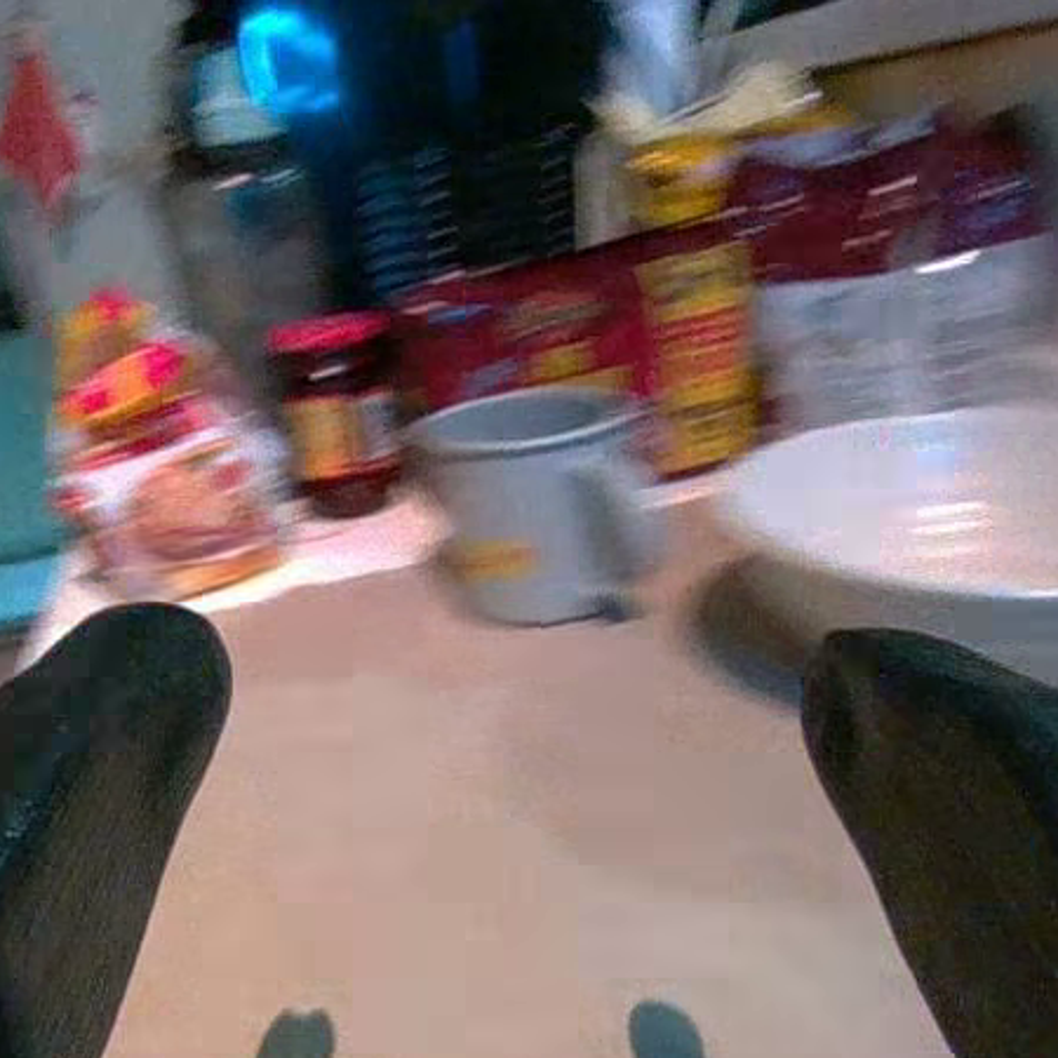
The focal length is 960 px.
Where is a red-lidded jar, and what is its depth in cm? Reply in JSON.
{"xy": [330, 358], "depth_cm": 49.9}
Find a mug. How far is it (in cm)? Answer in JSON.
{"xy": [534, 471], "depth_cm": 33.8}
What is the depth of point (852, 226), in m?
0.467
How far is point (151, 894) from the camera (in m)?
0.090
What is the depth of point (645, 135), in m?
0.571
